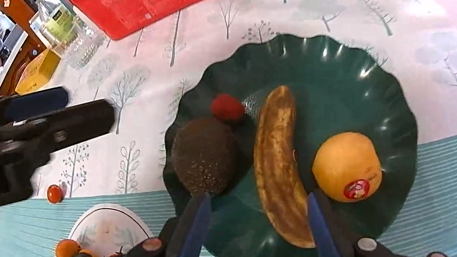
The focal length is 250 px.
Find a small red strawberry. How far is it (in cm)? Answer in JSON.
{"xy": [227, 107], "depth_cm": 24.5}
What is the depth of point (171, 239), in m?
0.08
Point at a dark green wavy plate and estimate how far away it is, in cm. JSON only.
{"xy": [340, 77], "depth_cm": 24.5}
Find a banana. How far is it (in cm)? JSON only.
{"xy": [280, 168], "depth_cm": 19.4}
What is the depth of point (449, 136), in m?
0.20
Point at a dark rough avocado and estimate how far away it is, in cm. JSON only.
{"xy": [205, 154], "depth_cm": 20.2}
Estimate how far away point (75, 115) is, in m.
0.10
